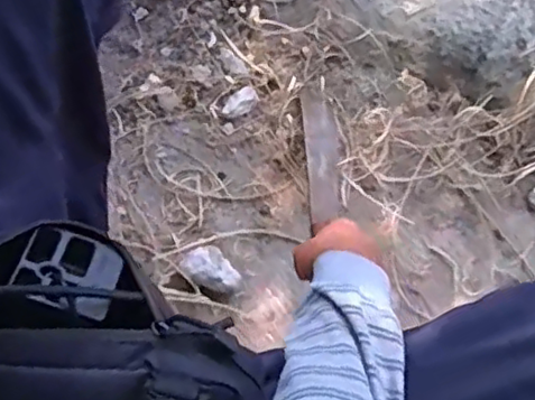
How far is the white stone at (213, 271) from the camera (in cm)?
87.2
